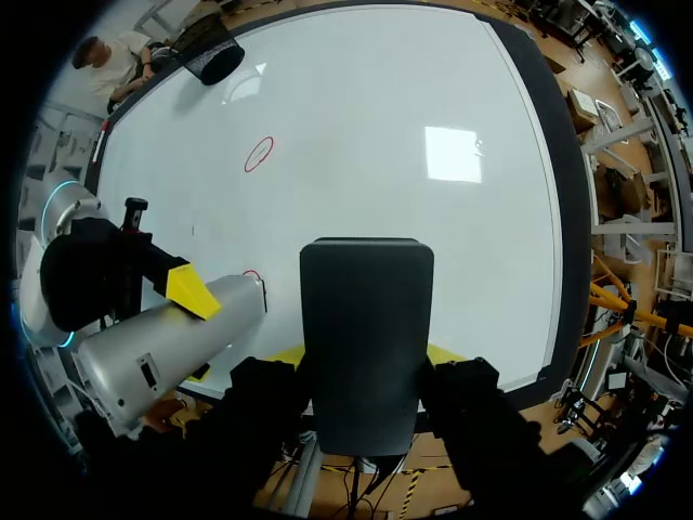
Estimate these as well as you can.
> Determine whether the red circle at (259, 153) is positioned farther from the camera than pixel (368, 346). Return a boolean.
True
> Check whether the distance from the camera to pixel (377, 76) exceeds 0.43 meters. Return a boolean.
False
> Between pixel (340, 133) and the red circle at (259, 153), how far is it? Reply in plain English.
Roughly 0.092 meters.
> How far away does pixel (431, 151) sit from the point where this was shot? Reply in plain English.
About 0.203 meters.
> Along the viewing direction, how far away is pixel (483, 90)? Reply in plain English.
The depth is 0.190 meters.
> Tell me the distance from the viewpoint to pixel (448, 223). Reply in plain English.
Somewhere near 0.208 meters.
